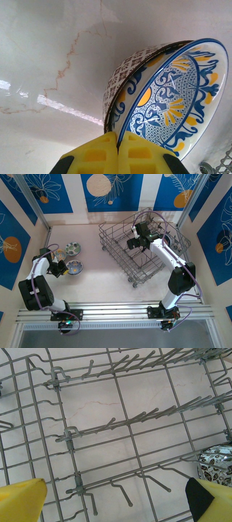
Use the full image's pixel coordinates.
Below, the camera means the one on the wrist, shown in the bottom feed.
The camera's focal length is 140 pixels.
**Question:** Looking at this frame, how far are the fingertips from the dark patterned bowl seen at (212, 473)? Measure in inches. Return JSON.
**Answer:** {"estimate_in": 10.3}

